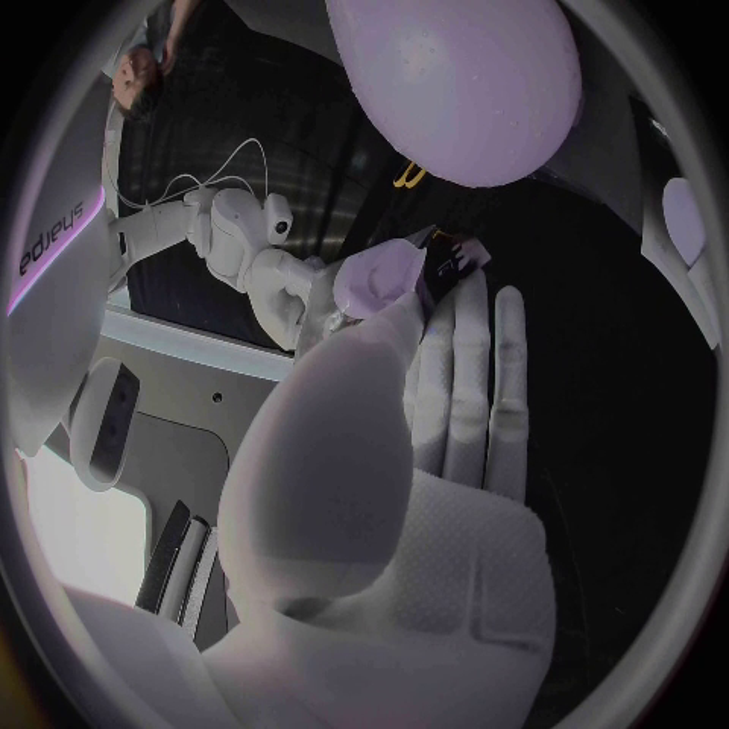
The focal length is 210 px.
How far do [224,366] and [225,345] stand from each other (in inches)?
6.29

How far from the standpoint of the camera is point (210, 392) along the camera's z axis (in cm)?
122.5

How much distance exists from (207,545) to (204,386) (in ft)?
4.068

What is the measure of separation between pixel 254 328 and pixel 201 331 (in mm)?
454

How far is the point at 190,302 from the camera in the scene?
1.119 metres

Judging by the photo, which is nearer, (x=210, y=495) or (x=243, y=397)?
(x=210, y=495)

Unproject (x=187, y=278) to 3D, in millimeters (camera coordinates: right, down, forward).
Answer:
(-1177, -459, 992)

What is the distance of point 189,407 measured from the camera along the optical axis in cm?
109.7

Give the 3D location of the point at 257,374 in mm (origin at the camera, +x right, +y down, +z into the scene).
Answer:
(-850, 50, 1460)

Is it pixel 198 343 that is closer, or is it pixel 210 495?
pixel 210 495

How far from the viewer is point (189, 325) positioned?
122.9 centimetres

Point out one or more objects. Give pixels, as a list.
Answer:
- mask (380, 280)
- balloon (456, 84)

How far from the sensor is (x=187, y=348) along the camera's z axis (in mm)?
1251

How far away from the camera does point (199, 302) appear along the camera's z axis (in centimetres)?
115.2

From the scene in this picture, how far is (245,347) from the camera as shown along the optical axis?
4.919 feet

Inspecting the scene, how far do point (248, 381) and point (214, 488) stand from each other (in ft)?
2.195

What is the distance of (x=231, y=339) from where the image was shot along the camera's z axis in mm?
1470
